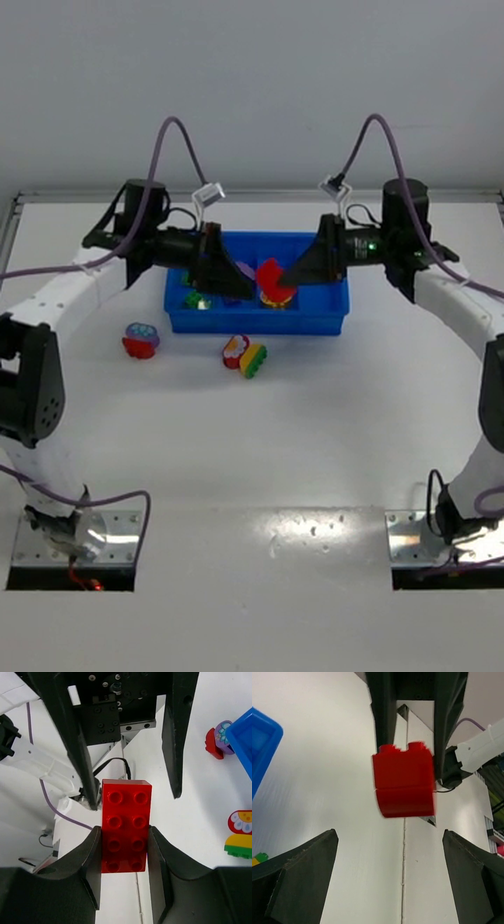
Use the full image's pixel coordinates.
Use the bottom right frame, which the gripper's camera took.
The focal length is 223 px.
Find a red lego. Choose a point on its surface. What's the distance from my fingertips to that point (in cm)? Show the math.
Where the fingertips would meet: at (388, 835), depth ≈ 14.9 cm
Red lego: at (404, 779), depth ≈ 11.8 cm
Ahead = object depth − fingertip depth = 11.8 − 14.9 = -3.1 cm
Right of the fingertips ≈ 1.0 cm
Down from the fingertips ≈ -3.4 cm
Total distance = √(ahead² + right² + down²) = √((-3.1)² + 1.0² + (-3.4)²) = 4.7 cm
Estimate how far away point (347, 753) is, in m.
0.484
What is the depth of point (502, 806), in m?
3.306
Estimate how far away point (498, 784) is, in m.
4.337
